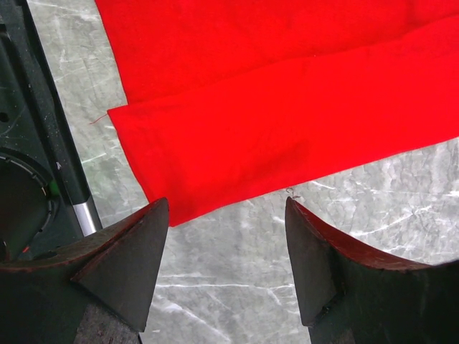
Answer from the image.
does the gripper's pointing line pass within 3.5 cm of the red cloth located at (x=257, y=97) Answer: Yes
Compute the depth of the red cloth in camera coordinates. Use cm. Answer: Maybe 20.0 cm.
